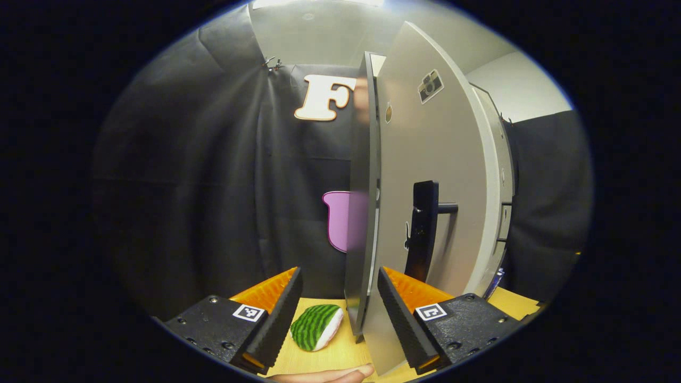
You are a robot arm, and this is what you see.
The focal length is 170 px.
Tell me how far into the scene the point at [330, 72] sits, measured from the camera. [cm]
About 63.5 cm

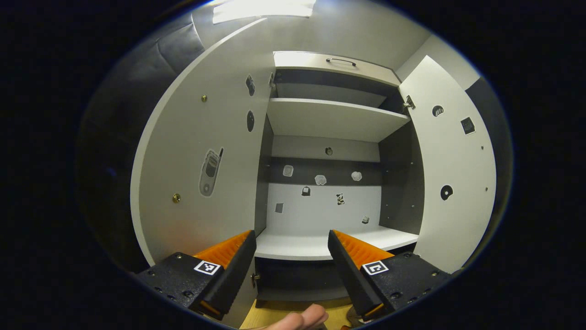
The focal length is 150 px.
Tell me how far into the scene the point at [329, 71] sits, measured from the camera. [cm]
About 39.2 cm

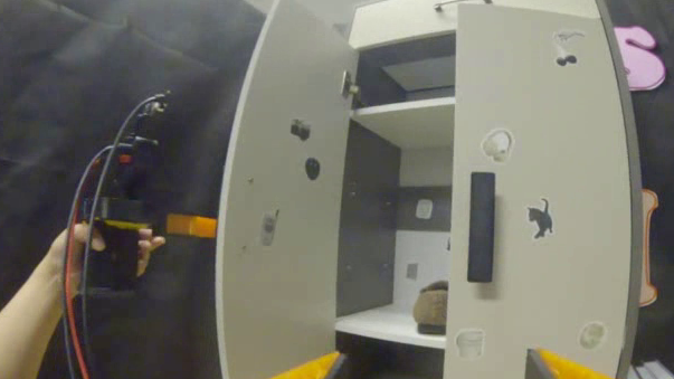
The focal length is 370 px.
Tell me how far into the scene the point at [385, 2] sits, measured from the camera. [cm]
About 71.2 cm

